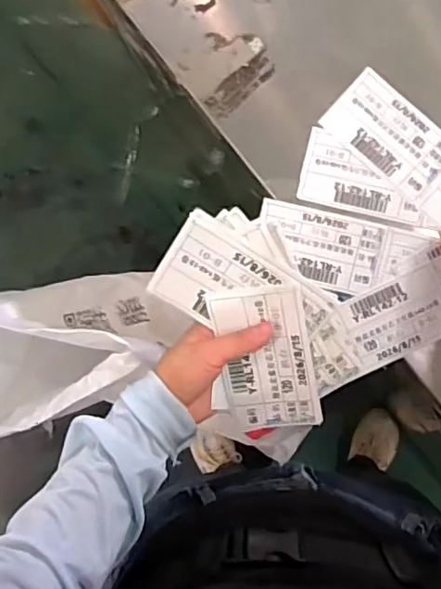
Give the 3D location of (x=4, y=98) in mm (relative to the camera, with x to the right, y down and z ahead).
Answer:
(-546, -491, 1622)

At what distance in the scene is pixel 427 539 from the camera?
47.3cm

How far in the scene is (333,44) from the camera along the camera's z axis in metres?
0.635

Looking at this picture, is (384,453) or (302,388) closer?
(302,388)

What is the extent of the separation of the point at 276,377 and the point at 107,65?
113.0cm

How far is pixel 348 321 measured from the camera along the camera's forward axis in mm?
604

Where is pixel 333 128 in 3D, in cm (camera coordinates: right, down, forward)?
(11.7, -16.9, 62.7)

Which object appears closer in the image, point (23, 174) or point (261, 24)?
point (261, 24)

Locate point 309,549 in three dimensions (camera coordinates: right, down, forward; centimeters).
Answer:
(6.3, 18.1, 40.6)

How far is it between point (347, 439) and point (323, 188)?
840 millimetres

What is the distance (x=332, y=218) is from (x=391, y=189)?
0.066 m

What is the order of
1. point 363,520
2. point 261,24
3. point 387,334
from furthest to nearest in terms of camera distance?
1. point 261,24
2. point 387,334
3. point 363,520

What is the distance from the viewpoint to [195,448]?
1334mm

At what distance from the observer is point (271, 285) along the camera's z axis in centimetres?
46.3

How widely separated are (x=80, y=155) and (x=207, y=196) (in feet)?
1.049

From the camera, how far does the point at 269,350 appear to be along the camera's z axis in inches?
19.13

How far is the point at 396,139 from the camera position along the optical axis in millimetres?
616

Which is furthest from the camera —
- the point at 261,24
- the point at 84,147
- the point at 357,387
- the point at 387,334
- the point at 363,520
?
the point at 84,147

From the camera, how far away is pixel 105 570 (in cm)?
41.3

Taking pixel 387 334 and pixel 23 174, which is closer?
pixel 387 334

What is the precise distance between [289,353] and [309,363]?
1.8cm

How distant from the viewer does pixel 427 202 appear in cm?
60.4

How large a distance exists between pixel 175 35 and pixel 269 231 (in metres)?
0.318
